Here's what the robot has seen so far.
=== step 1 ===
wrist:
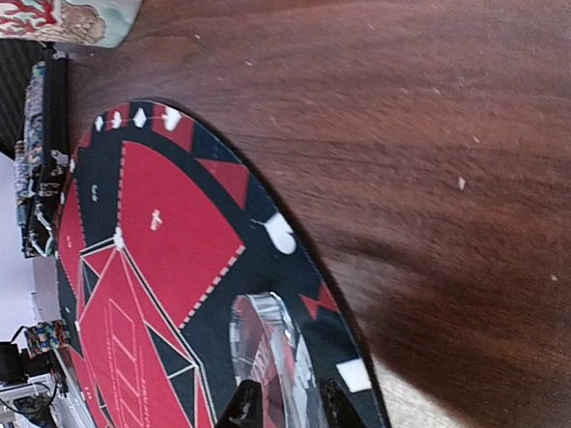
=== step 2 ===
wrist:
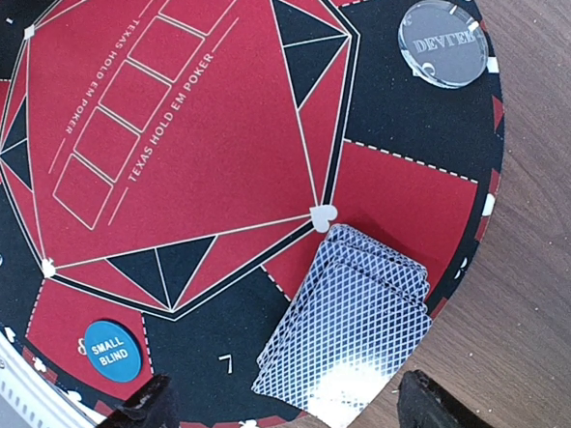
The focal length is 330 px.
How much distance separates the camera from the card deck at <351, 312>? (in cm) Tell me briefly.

The card deck at <351, 312> has a depth from the camera of 15.8cm.

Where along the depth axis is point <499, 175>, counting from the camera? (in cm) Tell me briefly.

Point <499, 175> appears at a camera distance of 17.6cm.

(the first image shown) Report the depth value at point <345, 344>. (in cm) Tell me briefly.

Point <345, 344> sits 10.5cm from the camera.

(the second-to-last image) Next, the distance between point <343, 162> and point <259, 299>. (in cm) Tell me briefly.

The direct distance between point <343, 162> and point <259, 299> works out to 5.9cm.

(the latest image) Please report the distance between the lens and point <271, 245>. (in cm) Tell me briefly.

The distance between the lens and point <271, 245> is 18.8cm.

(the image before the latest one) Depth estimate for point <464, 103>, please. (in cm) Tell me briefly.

The depth of point <464, 103> is 8.1cm.

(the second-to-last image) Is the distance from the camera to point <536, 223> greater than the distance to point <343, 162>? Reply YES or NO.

NO

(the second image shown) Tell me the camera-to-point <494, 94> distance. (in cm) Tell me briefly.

Along the camera's viewing axis, point <494, 94> is 17.4cm out.

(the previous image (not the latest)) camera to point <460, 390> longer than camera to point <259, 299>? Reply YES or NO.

NO

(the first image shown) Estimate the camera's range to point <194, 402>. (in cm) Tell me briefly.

In camera coordinates, point <194, 402> has a depth of 16.7cm.

